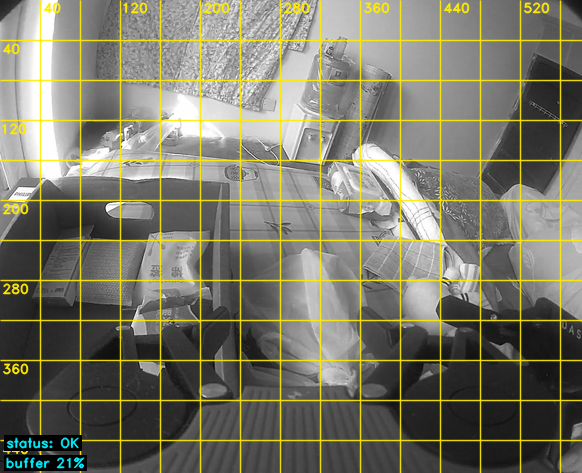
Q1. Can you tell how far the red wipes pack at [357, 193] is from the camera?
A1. about 54.9 cm

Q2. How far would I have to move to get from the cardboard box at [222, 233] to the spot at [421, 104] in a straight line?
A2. about 223.5 cm

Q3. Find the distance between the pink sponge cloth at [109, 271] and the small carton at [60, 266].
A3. about 8.7 cm

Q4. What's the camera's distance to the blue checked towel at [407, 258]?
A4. about 49.6 cm

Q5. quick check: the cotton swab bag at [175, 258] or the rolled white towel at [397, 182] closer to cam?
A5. the cotton swab bag

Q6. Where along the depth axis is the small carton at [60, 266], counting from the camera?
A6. about 27.0 cm

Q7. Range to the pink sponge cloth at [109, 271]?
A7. about 29.0 cm

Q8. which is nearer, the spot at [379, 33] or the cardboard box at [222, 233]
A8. the cardboard box at [222, 233]

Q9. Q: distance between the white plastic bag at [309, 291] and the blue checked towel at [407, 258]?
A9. about 30.8 cm

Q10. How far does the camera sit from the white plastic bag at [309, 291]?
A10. about 26.7 cm

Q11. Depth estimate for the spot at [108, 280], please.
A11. about 28.2 cm

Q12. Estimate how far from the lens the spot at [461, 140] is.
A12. about 213.7 cm

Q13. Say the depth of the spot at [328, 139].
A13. about 172.9 cm

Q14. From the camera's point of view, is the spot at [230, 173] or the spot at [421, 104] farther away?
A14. the spot at [421, 104]

